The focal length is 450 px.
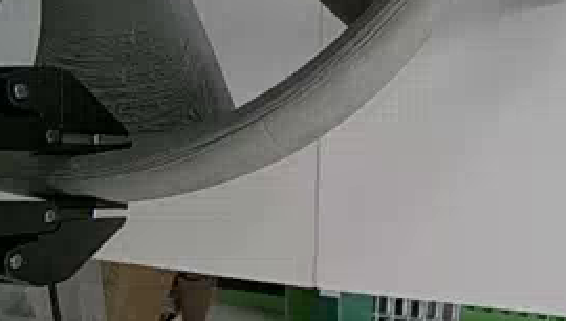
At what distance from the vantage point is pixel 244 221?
1.486 feet

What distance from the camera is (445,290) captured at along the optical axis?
0.41 m

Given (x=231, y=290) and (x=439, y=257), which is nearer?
(x=439, y=257)

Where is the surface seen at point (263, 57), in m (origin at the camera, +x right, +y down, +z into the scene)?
(-0.017, -0.093, 0.416)

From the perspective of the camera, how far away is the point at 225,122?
4.80 inches

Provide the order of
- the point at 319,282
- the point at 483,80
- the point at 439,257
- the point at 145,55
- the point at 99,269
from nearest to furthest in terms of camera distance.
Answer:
the point at 145,55 < the point at 483,80 < the point at 439,257 < the point at 319,282 < the point at 99,269

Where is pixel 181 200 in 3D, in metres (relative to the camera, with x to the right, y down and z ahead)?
(-0.103, 0.041, 0.467)

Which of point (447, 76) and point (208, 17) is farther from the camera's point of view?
point (208, 17)

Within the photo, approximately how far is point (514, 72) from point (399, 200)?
0.14 m

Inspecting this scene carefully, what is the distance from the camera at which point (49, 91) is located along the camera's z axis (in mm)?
119

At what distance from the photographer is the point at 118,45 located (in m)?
0.16

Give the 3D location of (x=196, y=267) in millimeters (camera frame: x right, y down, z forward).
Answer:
(-91, 113, 478)

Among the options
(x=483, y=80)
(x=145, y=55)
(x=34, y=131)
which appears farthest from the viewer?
(x=483, y=80)

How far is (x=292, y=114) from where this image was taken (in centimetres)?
12.0

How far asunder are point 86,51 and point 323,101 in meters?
0.09

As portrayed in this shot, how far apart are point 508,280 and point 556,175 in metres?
0.10

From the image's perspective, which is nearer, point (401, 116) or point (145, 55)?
point (145, 55)

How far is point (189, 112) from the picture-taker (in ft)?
0.51

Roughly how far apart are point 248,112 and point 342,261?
0.34 meters

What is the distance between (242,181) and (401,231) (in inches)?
6.28

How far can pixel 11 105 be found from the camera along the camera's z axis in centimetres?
11.3

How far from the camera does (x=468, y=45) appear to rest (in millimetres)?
367

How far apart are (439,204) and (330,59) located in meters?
0.32
